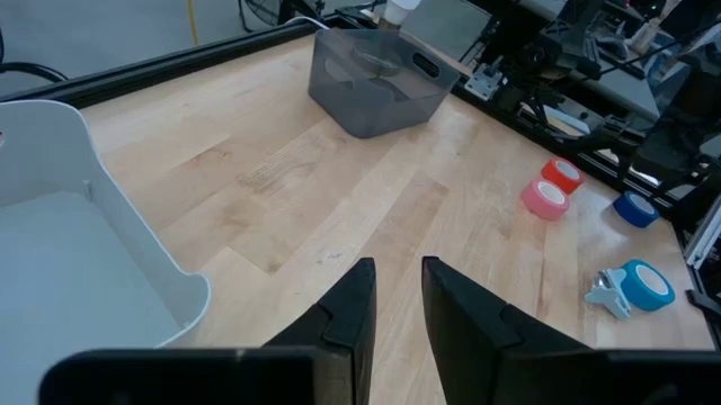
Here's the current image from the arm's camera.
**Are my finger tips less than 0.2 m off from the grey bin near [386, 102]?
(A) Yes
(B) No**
(B) No

